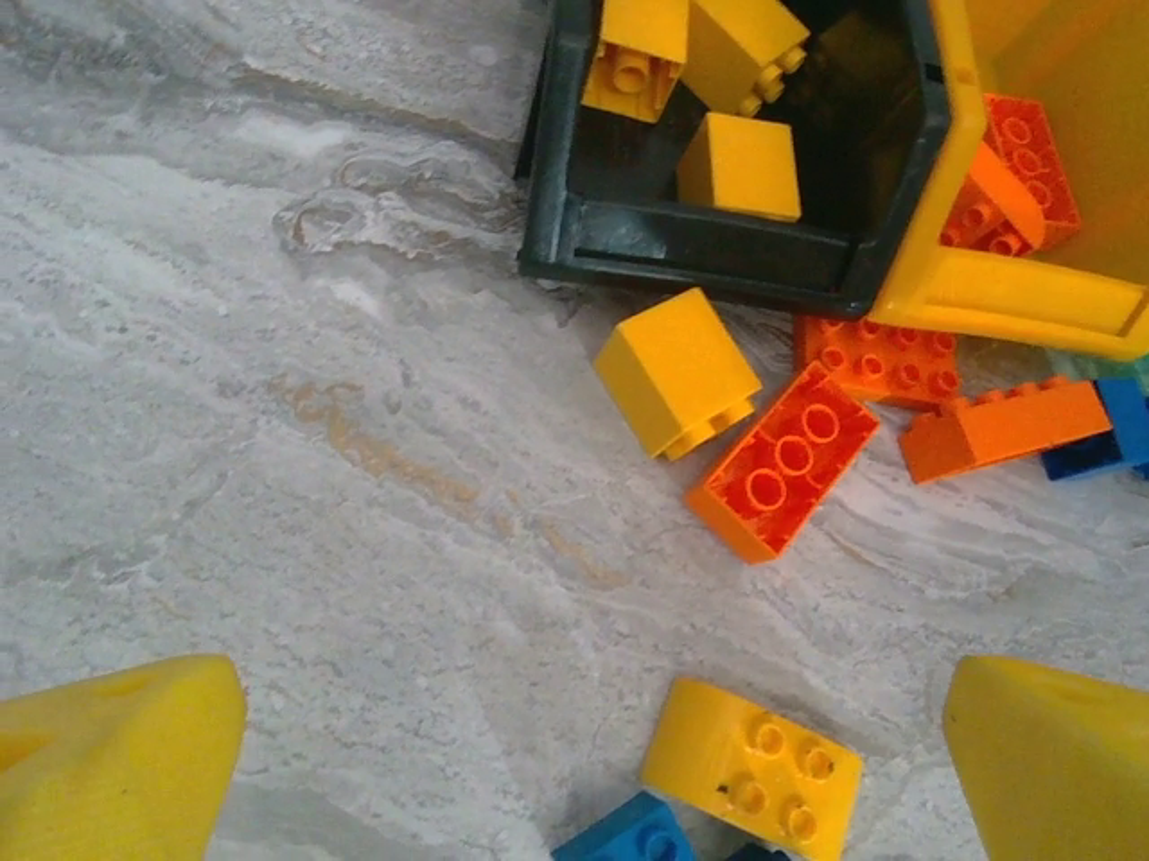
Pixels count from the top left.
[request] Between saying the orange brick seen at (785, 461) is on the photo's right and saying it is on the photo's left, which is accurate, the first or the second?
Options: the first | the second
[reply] the first
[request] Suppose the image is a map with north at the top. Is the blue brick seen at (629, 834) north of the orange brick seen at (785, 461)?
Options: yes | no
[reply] no
